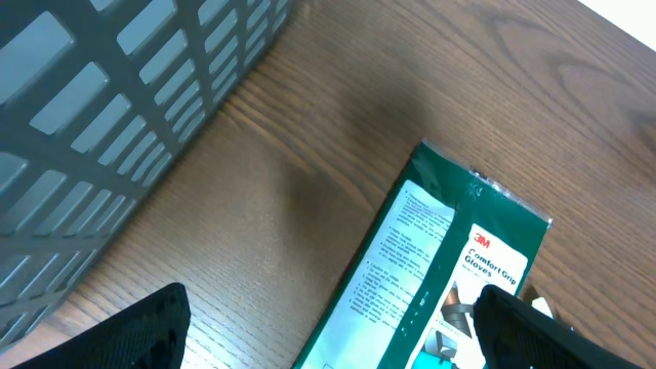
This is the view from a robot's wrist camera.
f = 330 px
<question>Stitching this image onto the left end of a panorama, would the package at (452, 241) sit nearer the stitch line than the far edge? Answer in JSON.</question>
<answer>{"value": "yes"}</answer>
<question>Which way should the package at (452, 241) slide to reach the nearer side edge of the photo, left or right? Answer in JSON.</question>
<answer>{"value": "right"}</answer>
